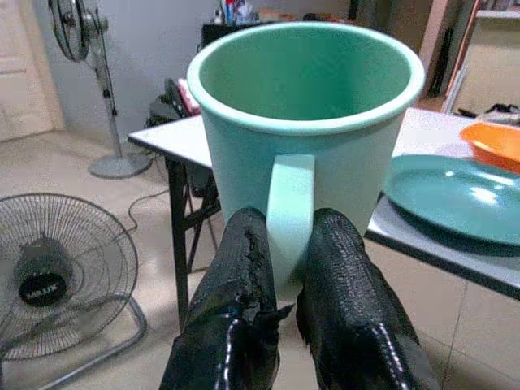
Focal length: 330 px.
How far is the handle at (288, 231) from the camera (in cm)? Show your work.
Actual span ≈ 3.6 cm
Endpoints: (284, 286), (294, 154)
Apparent span = √((294 − 284)² + (286 − 154)²) = 132 px
Distance = focal length × actual span / apparent span = 330 × 3.6 / 132 = 9.0 cm
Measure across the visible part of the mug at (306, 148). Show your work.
Actual span ≈ 7.1 cm
Endpoints: (214, 173), (400, 123)
Apparent span = √((400 − 214)² + (173 − 123)²) = 193 px
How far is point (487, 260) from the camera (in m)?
0.329
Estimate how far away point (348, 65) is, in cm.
13.5
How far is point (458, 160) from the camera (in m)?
0.469
